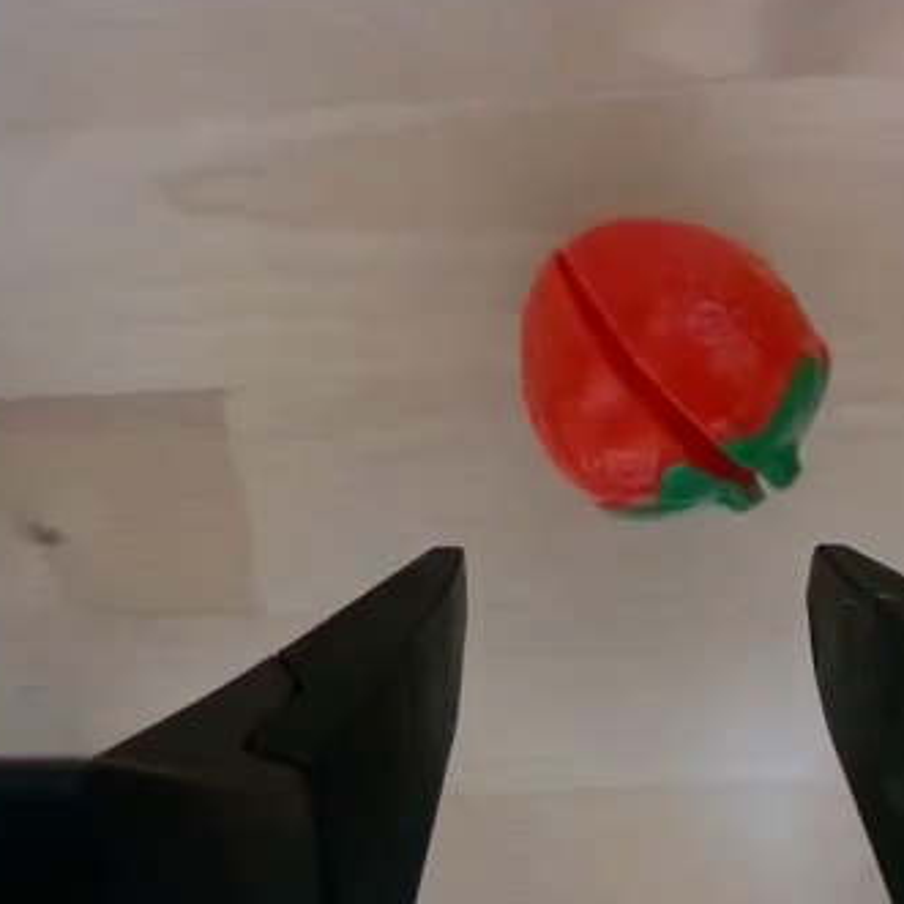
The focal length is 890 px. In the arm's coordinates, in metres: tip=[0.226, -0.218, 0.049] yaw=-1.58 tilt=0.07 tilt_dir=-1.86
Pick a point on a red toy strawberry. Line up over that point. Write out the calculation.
Red toy strawberry: at (667, 370)
Going straight down, the gripper lands at: (604, 521)
Offset right in the picture ≈ 0.008 m
Offset up in the picture ≈ 0.022 m
Picture right, in the arm's axes = (cos(yaw), sin(yaw)) = (cos(-1.58), sin(-1.58)) = (-0.009, -1.000)
Picture up, in the arm's axes = (-sin(yaw), cos(yaw)) = (1.000, -0.009)
Move = offset right × picture right + offset up × picture up = 0.008 × (-0.009, -1.000) + 0.022 × (1.000, -0.009) = (0.022, -0.008) m
Target = tip + move = (0.226, -0.218) + (0.022, -0.008) = (0.248, -0.226) m
Length of the move = √(0.022² + (-0.008)²) = 0.023 m
Lined up already (within 0.02 m)? 0.023 ≥ 0.02, so no
